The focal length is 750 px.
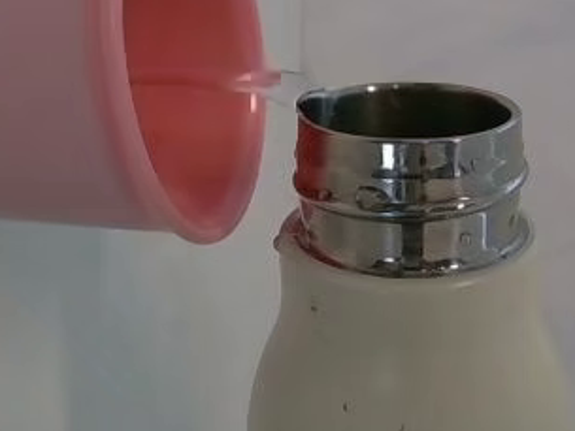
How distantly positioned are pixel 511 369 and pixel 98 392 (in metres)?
0.17

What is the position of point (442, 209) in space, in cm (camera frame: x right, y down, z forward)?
(2.4, -0.1, 11.4)

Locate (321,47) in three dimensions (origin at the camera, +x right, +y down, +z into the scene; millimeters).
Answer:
(24, -112, 508)

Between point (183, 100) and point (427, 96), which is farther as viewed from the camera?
point (183, 100)

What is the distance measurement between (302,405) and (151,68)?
0.08 meters

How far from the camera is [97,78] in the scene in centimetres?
11.2

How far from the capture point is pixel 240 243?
38.9 centimetres

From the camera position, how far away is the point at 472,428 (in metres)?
0.12

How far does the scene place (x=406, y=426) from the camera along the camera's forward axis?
12.2cm

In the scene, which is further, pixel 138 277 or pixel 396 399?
pixel 138 277

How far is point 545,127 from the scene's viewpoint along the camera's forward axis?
44.9 cm

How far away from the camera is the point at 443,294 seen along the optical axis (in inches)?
4.56

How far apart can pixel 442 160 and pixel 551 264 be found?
0.36 meters

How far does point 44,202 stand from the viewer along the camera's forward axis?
0.435ft

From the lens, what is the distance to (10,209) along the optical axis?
13.9 centimetres

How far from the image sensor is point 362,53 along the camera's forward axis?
1.628 feet

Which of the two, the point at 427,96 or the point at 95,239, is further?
the point at 95,239

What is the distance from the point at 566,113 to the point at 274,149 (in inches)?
7.10

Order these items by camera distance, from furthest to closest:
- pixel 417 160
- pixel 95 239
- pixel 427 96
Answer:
pixel 95 239 → pixel 427 96 → pixel 417 160

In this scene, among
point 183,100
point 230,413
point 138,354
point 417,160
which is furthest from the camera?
point 230,413

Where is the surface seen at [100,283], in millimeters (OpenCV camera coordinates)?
(-63, 24, 261)

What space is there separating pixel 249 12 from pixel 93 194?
0.207 feet
